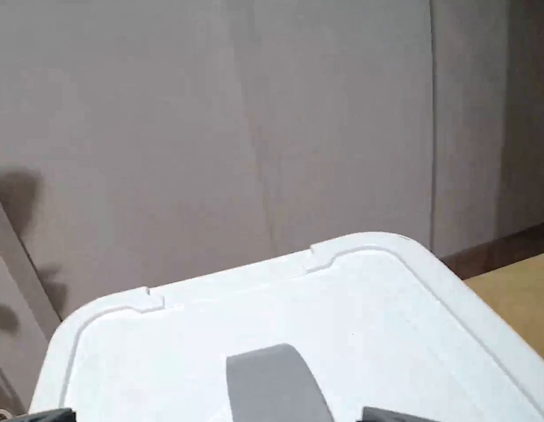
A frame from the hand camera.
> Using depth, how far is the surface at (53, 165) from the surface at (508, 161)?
approx 5.5 feet
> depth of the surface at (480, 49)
The depth is 5.1 feet.
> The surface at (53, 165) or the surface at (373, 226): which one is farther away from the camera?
The surface at (373, 226), by depth.
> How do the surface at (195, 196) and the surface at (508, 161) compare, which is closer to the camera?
The closer one is the surface at (195, 196).
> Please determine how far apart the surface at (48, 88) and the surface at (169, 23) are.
Estimated: 1.2 feet.
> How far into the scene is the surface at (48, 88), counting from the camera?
3.8 feet, roughly.
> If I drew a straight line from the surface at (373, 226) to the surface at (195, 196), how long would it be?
Around 1.9 feet, point to point.
